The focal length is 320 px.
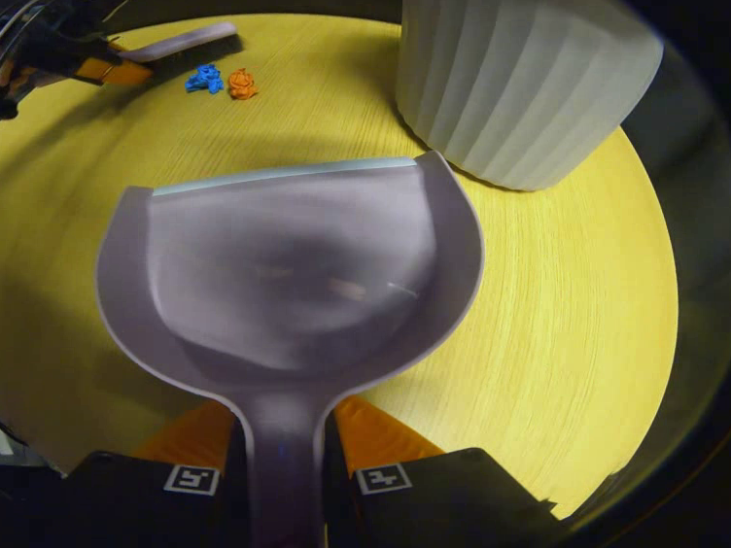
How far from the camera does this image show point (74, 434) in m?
0.121

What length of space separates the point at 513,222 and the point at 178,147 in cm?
28.6

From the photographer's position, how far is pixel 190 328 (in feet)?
0.487

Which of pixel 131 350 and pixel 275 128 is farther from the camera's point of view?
pixel 275 128

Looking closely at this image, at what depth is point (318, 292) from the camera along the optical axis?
16.9 cm

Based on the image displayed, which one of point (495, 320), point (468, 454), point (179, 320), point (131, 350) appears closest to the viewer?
point (468, 454)

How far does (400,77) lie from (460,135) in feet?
0.269

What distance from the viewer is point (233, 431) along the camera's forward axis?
0.313ft

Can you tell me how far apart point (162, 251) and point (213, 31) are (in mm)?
307

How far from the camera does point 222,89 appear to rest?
239 mm

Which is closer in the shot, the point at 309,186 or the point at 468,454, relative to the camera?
the point at 468,454

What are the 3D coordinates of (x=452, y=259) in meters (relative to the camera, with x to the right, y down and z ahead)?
(0.046, -0.008, 0.160)

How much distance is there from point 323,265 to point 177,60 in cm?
37.4

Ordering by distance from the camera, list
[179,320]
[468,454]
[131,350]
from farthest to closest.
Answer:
[179,320], [131,350], [468,454]

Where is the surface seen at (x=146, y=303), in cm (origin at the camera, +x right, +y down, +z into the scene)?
(-11.9, 2.1, 14.0)

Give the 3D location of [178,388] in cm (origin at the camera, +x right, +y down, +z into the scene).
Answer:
(-10.7, 8.2, 15.2)

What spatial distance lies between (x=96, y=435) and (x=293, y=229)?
0.215 m

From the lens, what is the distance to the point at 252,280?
0.165 meters

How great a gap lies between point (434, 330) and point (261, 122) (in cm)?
22.9

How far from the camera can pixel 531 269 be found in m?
0.212

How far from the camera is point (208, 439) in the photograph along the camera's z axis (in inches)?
3.44

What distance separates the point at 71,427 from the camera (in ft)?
0.402

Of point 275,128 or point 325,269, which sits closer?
point 325,269
